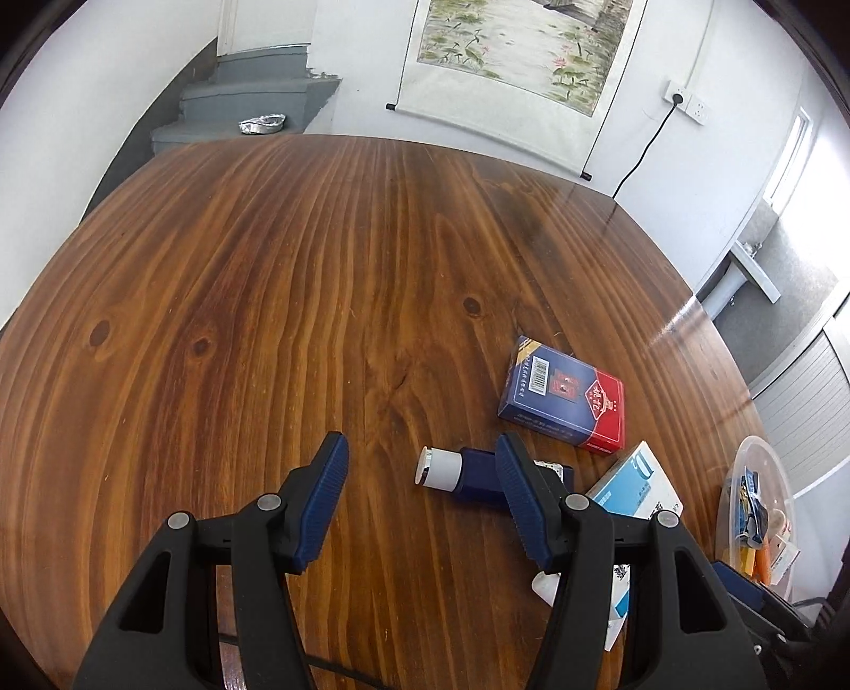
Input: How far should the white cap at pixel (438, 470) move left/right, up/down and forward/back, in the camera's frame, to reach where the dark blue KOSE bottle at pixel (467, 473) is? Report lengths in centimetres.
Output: right 1.4 centimeters, down 0.2 centimeters, back 0.1 centimeters
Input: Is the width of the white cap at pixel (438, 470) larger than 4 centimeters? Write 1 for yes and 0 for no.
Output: 0
